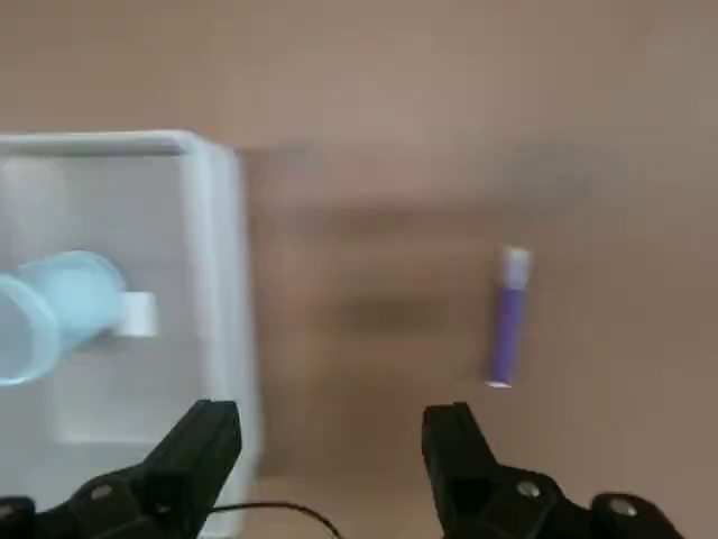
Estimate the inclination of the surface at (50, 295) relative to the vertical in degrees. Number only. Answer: 6
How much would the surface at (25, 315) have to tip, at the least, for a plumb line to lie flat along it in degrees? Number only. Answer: 84
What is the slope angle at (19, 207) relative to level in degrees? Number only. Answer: 4
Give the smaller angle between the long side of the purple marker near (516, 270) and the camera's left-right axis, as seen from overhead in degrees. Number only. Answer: 87
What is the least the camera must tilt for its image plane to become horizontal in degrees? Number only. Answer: 15
